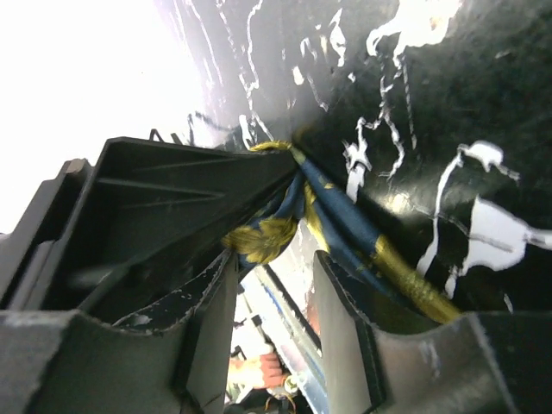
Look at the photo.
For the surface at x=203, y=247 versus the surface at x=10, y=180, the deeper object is the surface at x=10, y=180.
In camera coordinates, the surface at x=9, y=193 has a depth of 0.756 m.
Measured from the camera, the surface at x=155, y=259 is 0.115 m away.
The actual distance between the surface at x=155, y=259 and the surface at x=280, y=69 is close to 0.083 m.
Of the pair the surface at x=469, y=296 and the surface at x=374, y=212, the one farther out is the surface at x=374, y=212.
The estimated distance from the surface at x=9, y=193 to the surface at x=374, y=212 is 0.910 m.
